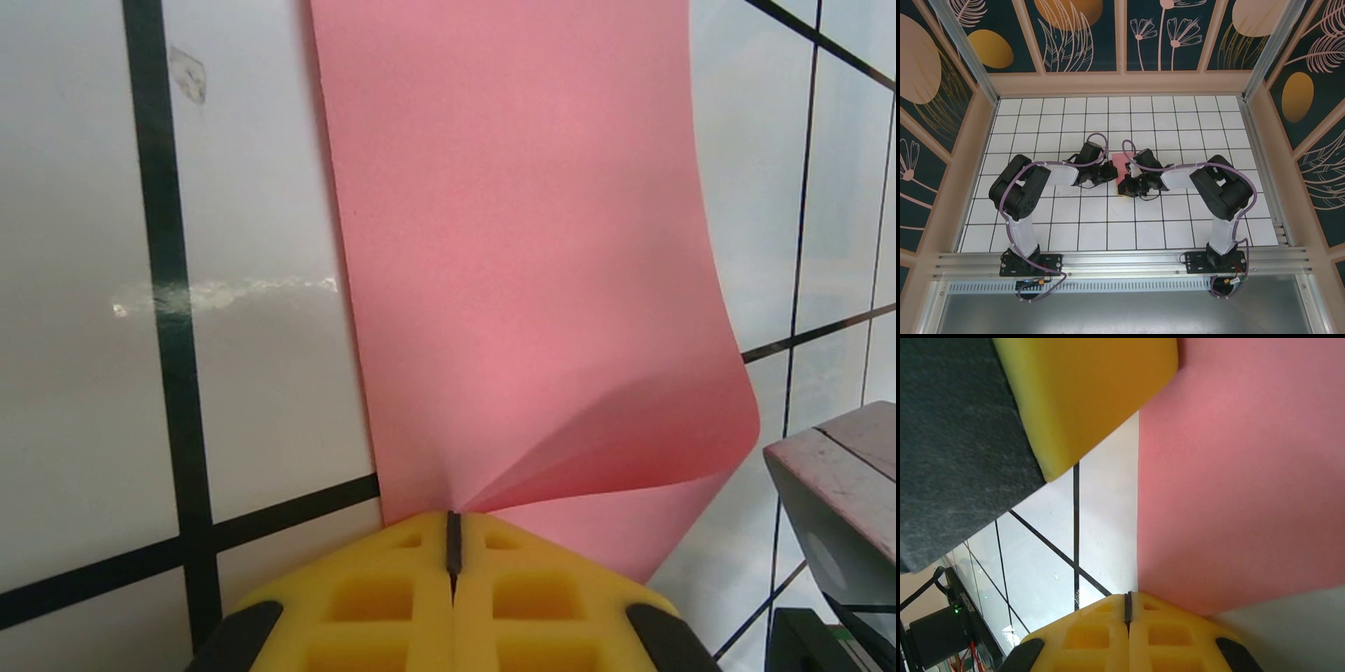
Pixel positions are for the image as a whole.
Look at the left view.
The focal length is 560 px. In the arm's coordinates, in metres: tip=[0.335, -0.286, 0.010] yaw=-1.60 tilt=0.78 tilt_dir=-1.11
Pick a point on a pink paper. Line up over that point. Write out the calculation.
Pink paper: at (532, 252)
Spot straight below the gripper: (442, 534)
Offset right in the image: about 0.022 m
Offset up in the image: about 0.049 m
Image right, in the arm's axes = (cos(yaw), sin(yaw)) = (cos(-1.60), sin(-1.60)) = (-0.029, -1.000)
Image up, in the arm's axes = (-sin(yaw), cos(yaw)) = (1.000, -0.029)
Move = offset right * image right + offset up * image up = 0.022 * (-0.029, -1.000) + 0.049 * (1.000, -0.029) = (0.048, -0.023) m
Goal = tip + move = (0.335, -0.286) + (0.048, -0.023) = (0.383, -0.309) m
Length of the move = sqrt(0.048^2 + (-0.023)^2) = 0.053 m
Already lined up (within 0.02 m)? 0.053 >= 0.02, so no
